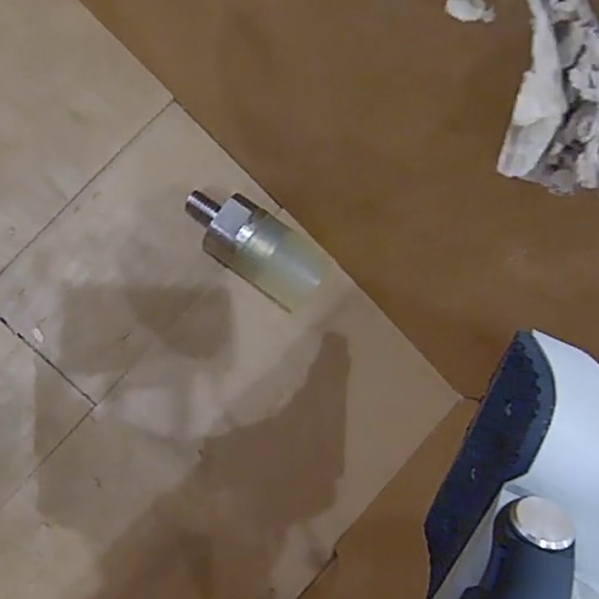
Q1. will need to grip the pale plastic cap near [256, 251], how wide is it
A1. 1.2 in

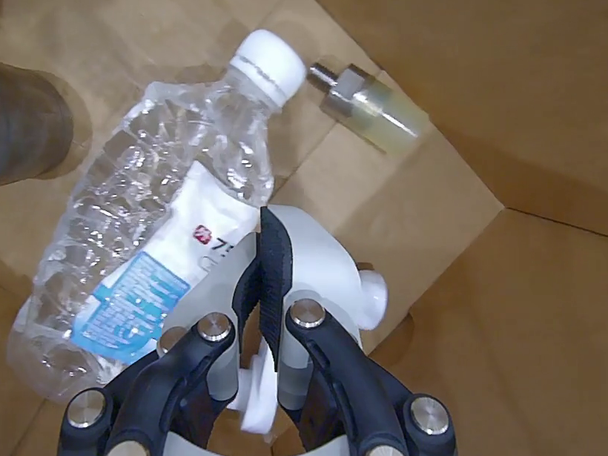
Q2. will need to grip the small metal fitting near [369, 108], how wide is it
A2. 1.0 in

